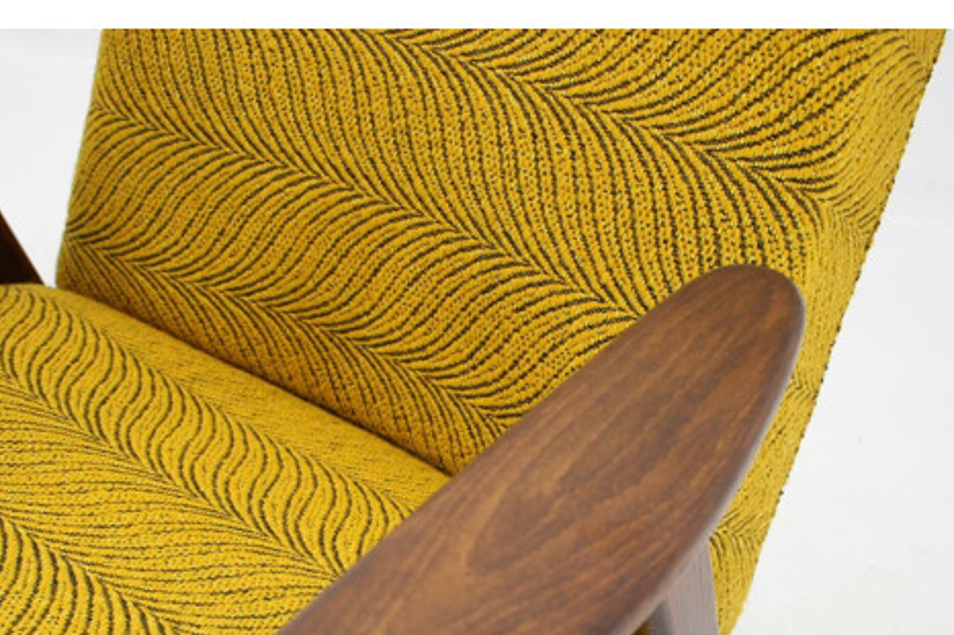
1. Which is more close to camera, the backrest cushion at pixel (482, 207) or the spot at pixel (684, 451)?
The spot at pixel (684, 451).
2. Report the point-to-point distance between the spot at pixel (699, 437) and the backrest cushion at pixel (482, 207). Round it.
13 inches.
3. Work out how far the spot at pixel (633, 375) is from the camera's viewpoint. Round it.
44 inches.
